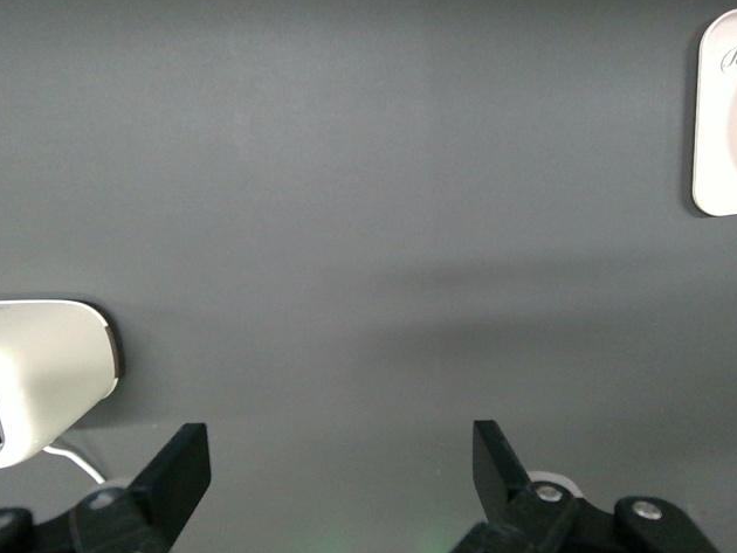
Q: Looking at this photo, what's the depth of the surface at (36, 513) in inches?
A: Roughly 25 inches.
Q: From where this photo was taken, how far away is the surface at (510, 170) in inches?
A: Roughly 21 inches.
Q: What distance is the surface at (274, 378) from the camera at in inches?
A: Roughly 23 inches.
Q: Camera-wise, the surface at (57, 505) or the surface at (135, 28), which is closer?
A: The surface at (135, 28).
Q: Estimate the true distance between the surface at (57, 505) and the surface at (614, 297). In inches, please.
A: Roughly 31 inches.
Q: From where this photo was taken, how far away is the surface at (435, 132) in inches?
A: Roughly 20 inches.
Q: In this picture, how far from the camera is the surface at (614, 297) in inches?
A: Roughly 22 inches.
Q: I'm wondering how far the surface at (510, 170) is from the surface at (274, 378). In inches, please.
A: Roughly 15 inches.
